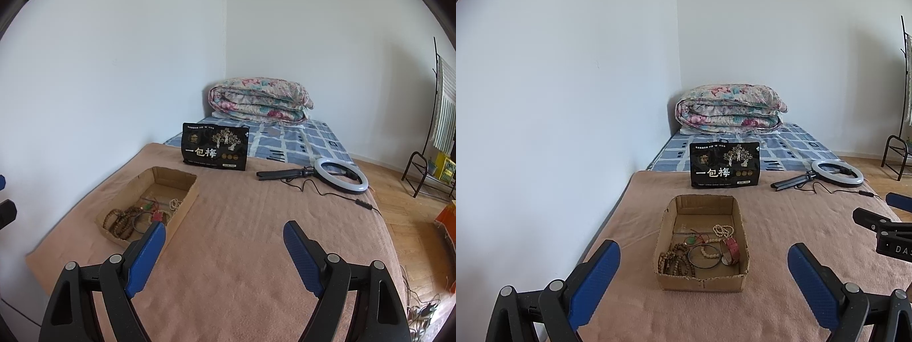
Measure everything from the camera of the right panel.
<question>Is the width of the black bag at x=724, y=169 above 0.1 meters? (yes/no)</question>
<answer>yes</answer>
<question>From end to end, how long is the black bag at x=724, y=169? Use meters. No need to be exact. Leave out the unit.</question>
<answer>0.23</answer>
